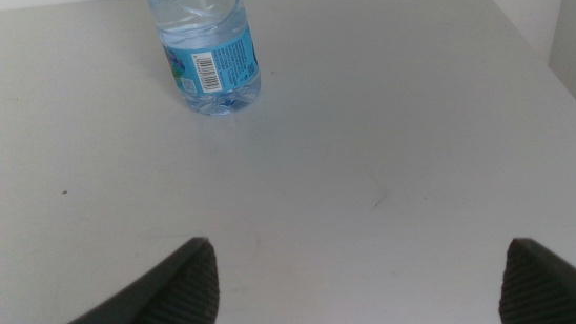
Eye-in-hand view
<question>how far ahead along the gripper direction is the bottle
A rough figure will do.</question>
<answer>240mm</answer>
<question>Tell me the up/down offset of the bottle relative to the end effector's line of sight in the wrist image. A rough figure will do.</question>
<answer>46mm up</answer>
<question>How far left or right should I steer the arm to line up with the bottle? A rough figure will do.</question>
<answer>103mm to the left</answer>
